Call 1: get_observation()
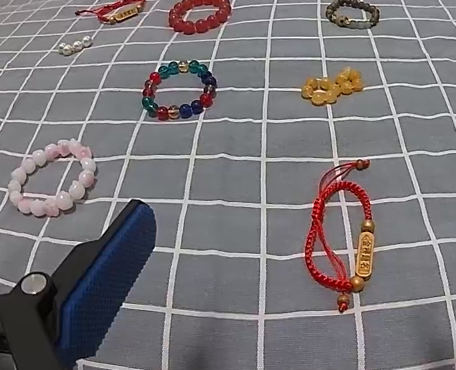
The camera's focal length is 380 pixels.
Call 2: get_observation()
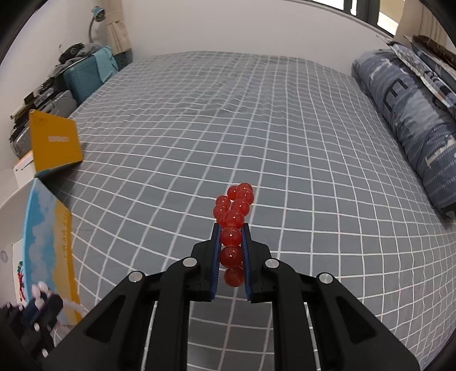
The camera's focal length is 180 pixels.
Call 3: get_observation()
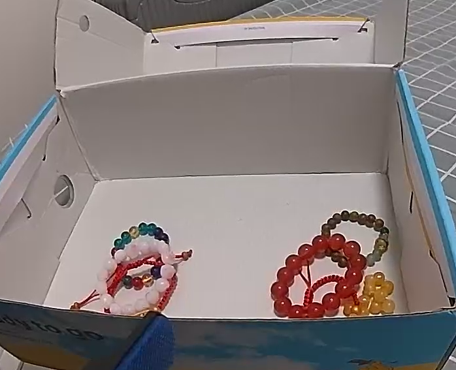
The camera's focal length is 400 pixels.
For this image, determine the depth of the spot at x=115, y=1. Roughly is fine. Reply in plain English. The spot at x=115, y=1 appears at a camera distance of 81cm.
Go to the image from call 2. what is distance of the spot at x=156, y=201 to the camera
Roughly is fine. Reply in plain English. Seen from the camera, the spot at x=156, y=201 lies at a depth of 28cm.
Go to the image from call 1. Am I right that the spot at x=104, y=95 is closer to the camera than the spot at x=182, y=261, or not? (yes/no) No.
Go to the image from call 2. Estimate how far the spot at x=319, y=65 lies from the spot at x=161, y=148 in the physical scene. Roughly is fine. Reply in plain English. A straight line from the spot at x=161, y=148 to the spot at x=319, y=65 would be 90cm long.
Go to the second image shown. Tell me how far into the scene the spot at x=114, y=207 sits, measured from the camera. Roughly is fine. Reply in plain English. The distance from the camera to the spot at x=114, y=207 is 26cm.
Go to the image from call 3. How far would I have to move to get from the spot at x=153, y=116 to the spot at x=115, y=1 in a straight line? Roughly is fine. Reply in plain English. The distance separating the spot at x=153, y=116 and the spot at x=115, y=1 is roughly 58cm.
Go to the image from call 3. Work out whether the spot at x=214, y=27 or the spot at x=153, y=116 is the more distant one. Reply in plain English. Comparing the spot at x=214, y=27 with the spot at x=153, y=116, the object at greater depth is the spot at x=214, y=27.
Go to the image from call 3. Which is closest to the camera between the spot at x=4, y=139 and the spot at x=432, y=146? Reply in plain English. Of the spot at x=4, y=139 and the spot at x=432, y=146, the shallower in depth is the spot at x=432, y=146.
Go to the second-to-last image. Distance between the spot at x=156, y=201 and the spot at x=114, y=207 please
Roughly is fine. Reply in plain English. A straight line from the spot at x=156, y=201 to the spot at x=114, y=207 would be 8cm long.
